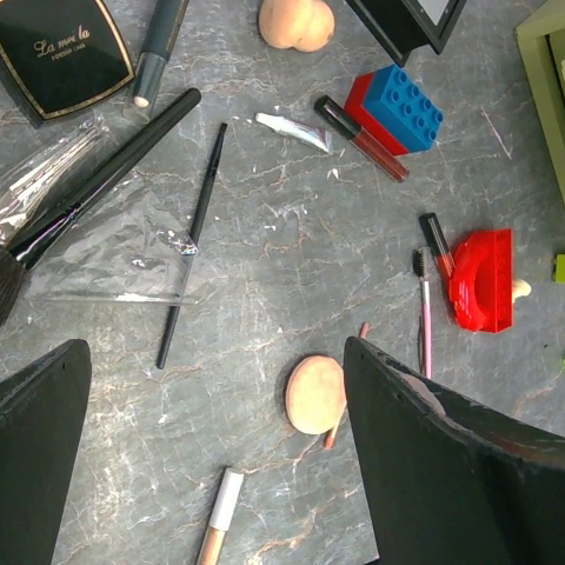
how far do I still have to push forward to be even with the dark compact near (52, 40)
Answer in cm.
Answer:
roughly 18.2 cm
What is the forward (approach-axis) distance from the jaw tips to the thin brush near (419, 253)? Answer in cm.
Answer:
roughly 22.0 cm
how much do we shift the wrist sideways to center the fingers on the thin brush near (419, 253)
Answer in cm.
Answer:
right by 17.6 cm
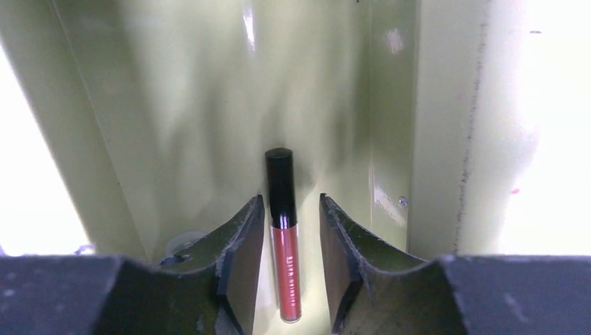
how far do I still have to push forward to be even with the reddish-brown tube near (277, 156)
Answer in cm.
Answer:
roughly 1.0 cm
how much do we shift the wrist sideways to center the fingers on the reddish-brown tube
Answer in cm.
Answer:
left by 0.6 cm
